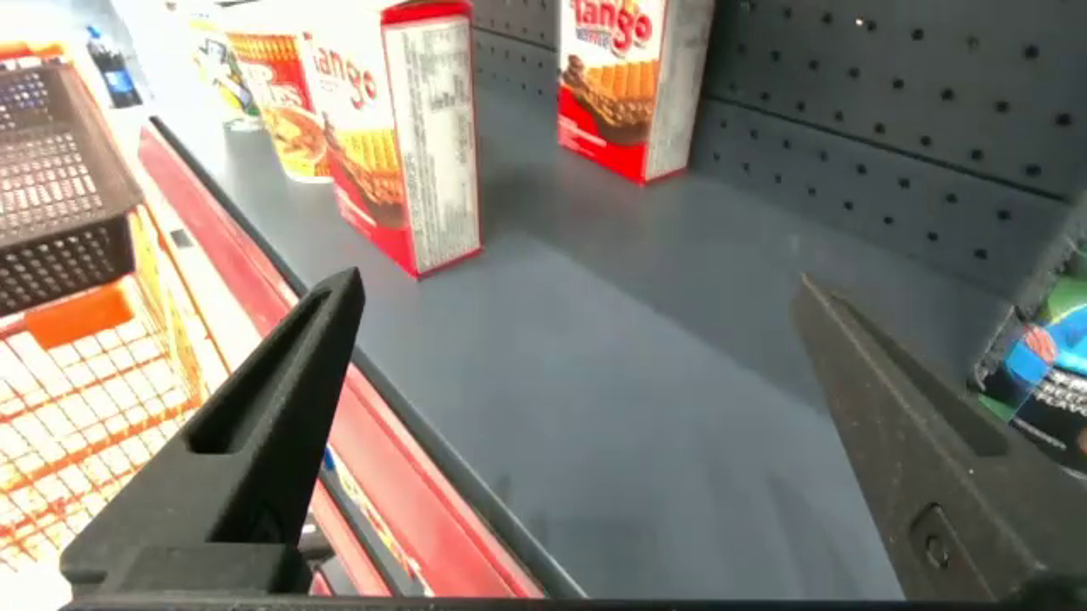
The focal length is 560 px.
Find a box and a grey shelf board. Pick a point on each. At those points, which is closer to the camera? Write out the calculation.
Box: pixel (632, 41), depth: about 33.1 cm
Grey shelf board: pixel (590, 355), depth: about 25.0 cm
Compare the depths: 25.0 < 33.1
Closer to the camera: grey shelf board
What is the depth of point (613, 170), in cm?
39.1
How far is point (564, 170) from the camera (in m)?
0.389
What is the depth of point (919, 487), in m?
0.082
